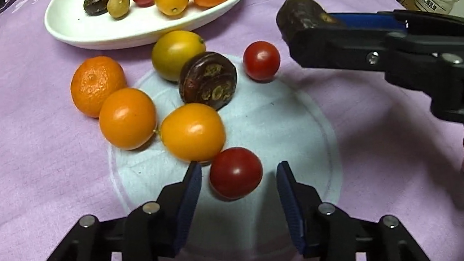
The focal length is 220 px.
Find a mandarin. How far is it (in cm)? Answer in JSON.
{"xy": [97, 85], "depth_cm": 12.5}
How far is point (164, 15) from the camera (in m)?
0.203
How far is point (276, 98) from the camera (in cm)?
17.0
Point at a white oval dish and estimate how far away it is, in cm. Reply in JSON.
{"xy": [76, 25], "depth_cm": 18.7}
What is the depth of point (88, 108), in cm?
12.6
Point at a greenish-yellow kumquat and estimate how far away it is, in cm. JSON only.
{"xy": [175, 53], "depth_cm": 14.3}
